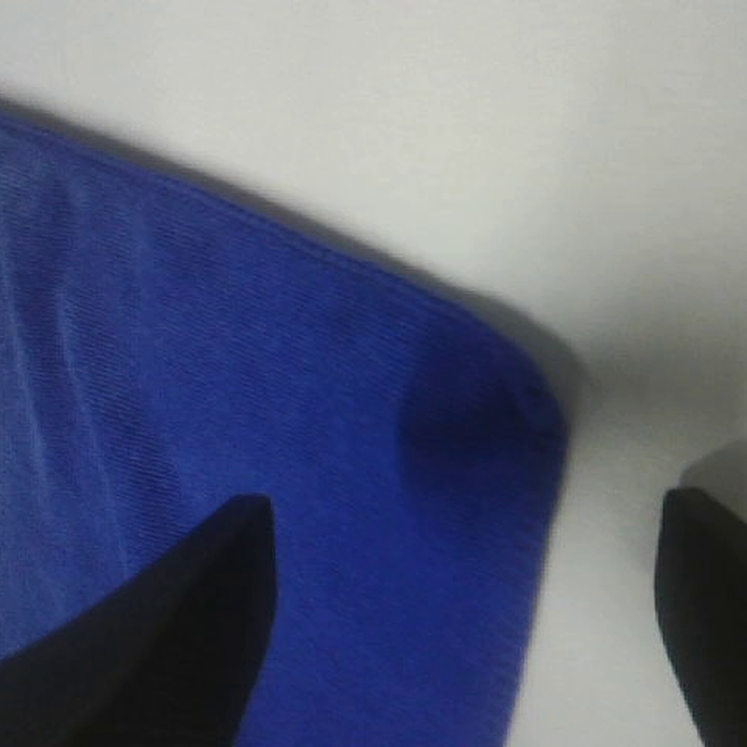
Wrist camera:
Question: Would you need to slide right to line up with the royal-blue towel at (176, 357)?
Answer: no

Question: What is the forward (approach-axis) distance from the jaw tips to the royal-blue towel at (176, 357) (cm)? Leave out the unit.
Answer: 5.8

